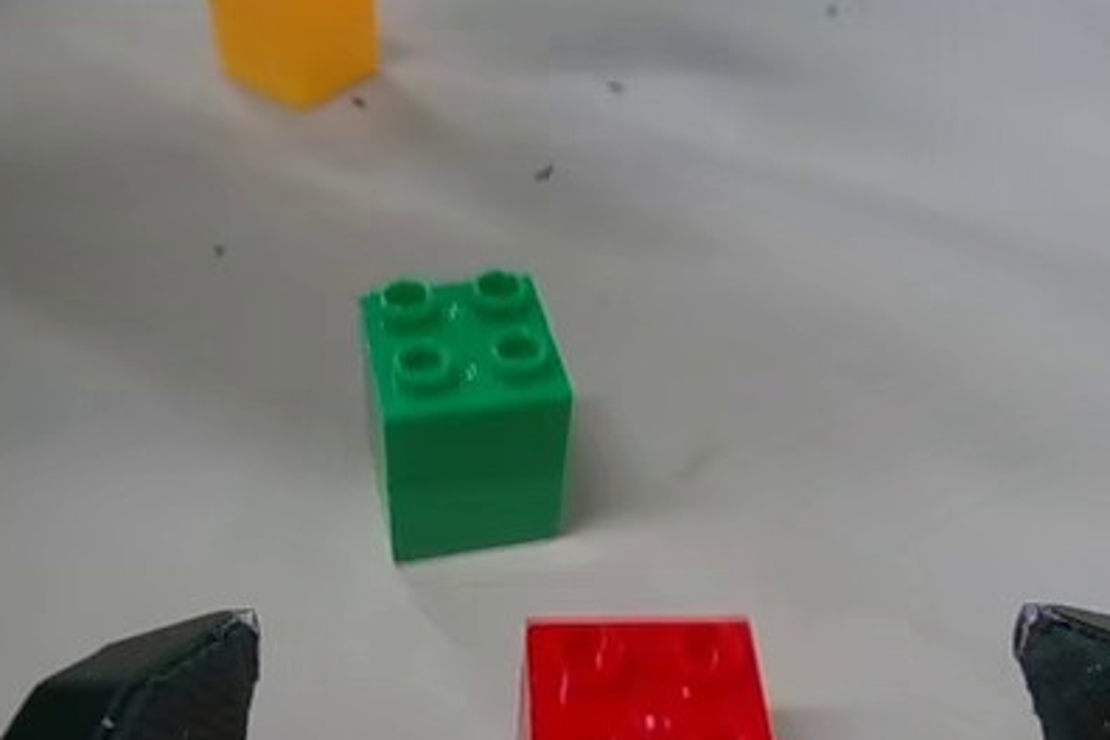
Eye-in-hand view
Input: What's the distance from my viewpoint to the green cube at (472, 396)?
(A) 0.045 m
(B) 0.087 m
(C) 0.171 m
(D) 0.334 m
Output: (C)
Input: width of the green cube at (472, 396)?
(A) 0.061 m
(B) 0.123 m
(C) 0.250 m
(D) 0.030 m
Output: (D)
